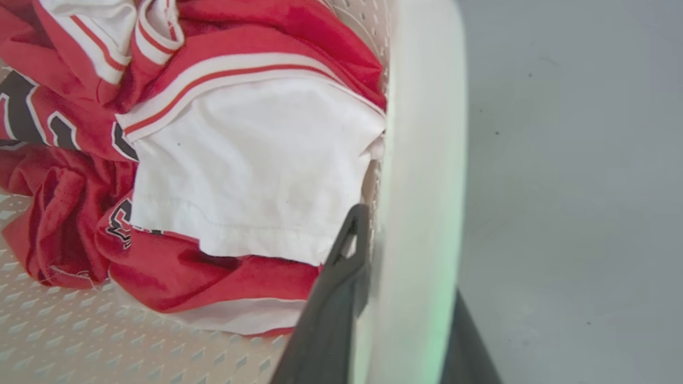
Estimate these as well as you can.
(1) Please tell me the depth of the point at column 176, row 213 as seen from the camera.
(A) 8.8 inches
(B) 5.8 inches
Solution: (A)
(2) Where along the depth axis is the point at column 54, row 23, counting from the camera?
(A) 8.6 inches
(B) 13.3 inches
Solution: (A)
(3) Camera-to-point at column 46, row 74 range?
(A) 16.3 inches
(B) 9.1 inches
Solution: (B)
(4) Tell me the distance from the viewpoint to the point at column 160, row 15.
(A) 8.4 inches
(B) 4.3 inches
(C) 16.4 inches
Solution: (A)
